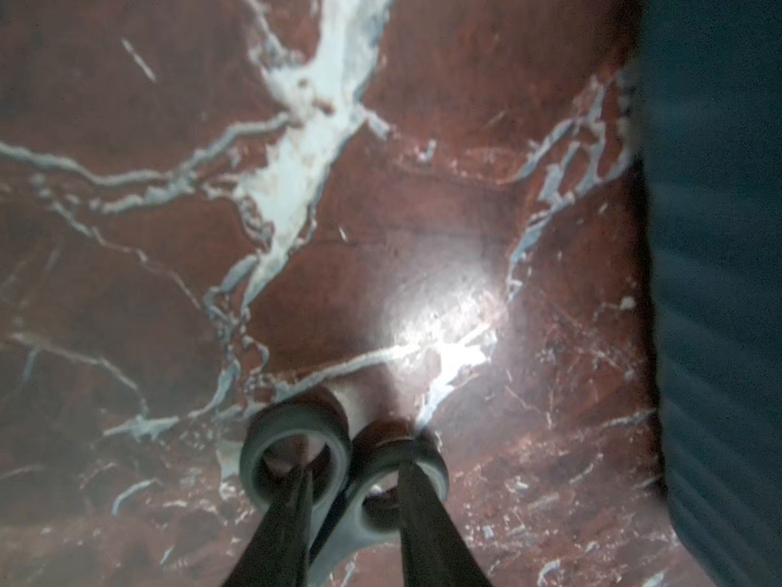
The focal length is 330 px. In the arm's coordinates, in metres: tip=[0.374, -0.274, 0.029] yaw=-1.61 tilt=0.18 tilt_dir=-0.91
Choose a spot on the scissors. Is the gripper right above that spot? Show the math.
Scissors: pixel (353, 516)
Spot straight below the gripper: (353, 469)
Error right in the picture ≈ 0.000 m
Error up in the picture ≈ -0.016 m
Picture right, in the arm's axes = (cos(yaw), sin(yaw)) = (cos(-1.61), sin(-1.61)) = (-0.039, -0.999)
Picture up, in the arm's axes = (-sin(yaw), cos(yaw)) = (0.999, -0.039)
Move = error right × picture right + error up × picture up = 0.000 × (-0.039, -0.999) + (-0.016) × (0.999, -0.039) = (-0.016, 0.001) m
Goal = tip + move = (0.374, -0.274) + (-0.016, 0.001) = (0.358, -0.273) m
Length of the move = √((-0.016)² + 0.001²) = 0.016 m
Lined up (within 0.02 m)? 0.016 < 0.02, so yes
